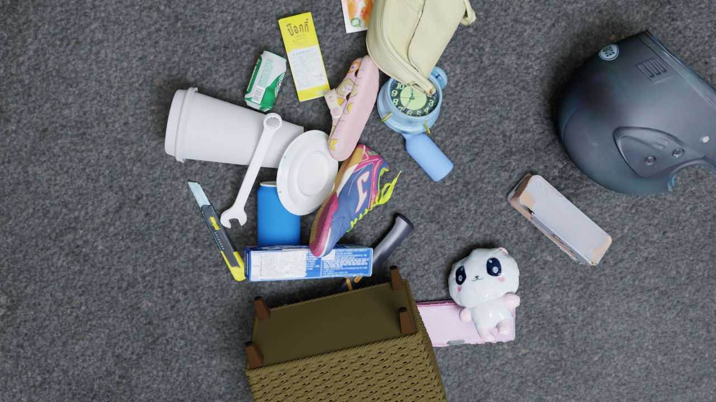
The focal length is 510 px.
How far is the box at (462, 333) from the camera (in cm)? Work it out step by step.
Edge pixels: (428, 333), (513, 326)
Actual size across the view ≈ 17.2 cm
Size in the image = √((513 - 428)² + (333 - 326)²) = 85 px
Depth = focal length × actual size / size in the image = 510 × 17.2 / 85 = 103.2 cm
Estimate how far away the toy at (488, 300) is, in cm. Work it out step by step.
Edge pixels: (485, 248), (485, 342)
Actual size across the view ≈ 17.7 cm
Size in the image = 342 - 248 = 94 px
Depth = focal length × actual size / size in the image = 510 × 17.7 / 94 = 96.0 cm
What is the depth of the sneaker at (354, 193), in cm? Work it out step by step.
Edge pixels: (384, 159), (310, 250)
Actual size across the view ≈ 20.7 cm
Size in the image = √((384 - 310)² + (250 - 159)²) = 117 px
Depth = focal length × actual size / size in the image = 510 × 20.7 / 117 = 90.2 cm
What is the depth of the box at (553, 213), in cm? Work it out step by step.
Edge pixels: (517, 183), (602, 257)
Actual size across the view ≈ 22.1 cm
Size in the image = √((602 - 517)² + (257 - 183)²) = 113 px
Depth = focal length × actual size / size in the image = 510 × 22.1 / 113 = 99.7 cm
